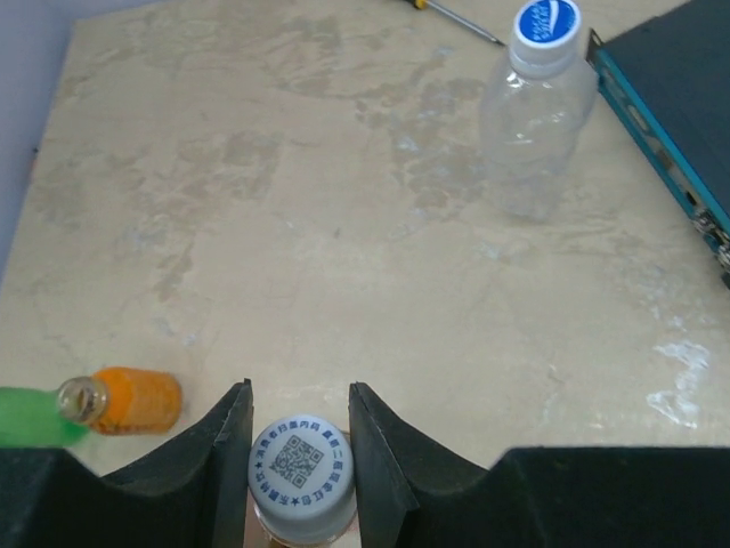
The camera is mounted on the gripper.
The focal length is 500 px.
Would pushing the small orange bottle at (123, 400) to the left, as seen from the camera, move it toward the green bottle at (9, 417)? Format: JSON
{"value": "yes"}
If things can only be pushed leftward in the camera's view, which of the small orange bottle at (123, 400) or the white cap at (546, 27) should be pushed to widen the gap between them? Format: JSON
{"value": "the small orange bottle"}
Considering only the white cap at (546, 27) and the green bottle at (9, 417), is the white cap at (546, 27) in the background or the foreground? Format: JSON
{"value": "the foreground"}
In the camera view, does sliding the white cap at (546, 27) toward the green bottle at (9, 417) mean moving it right or left? Format: JSON
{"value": "left"}
